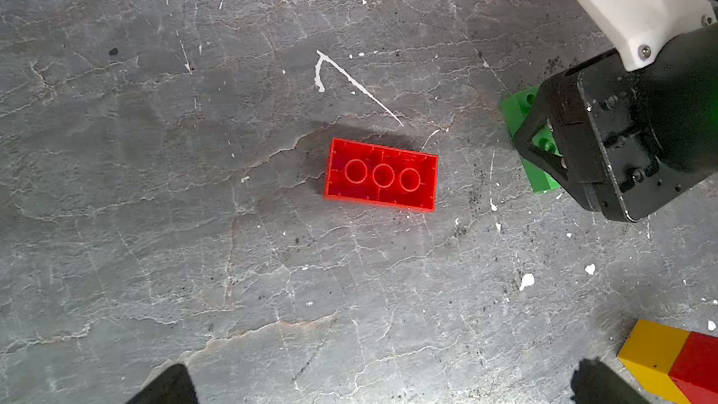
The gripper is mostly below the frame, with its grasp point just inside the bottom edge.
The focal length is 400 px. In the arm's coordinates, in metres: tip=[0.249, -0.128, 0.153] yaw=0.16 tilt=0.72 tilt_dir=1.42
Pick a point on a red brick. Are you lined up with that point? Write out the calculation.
Red brick: at (381, 175)
Spot straight below the gripper: (323, 313)
Offset right in the picture ≈ 0.029 m
Offset up in the picture ≈ 0.072 m
Picture right, in the arm's axes = (cos(yaw), sin(yaw)) = (cos(0.16), sin(0.16)) = (0.987, 0.159)
Picture up, in the arm's axes = (-sin(yaw), cos(yaw)) = (-0.159, 0.987)
Move = offset right · picture right + offset up · picture up = 0.029 · (0.987, 0.159) + 0.072 · (-0.159, 0.987) = (0.017, 0.076) m
New position = tip + move = (0.249, -0.128) + (0.017, 0.076) = (0.266, -0.052) m
Distance to move = √(0.017² + 0.076²) = 0.078 m
Lined up (within 0.02 m)? 0.078 ≥ 0.02, so no
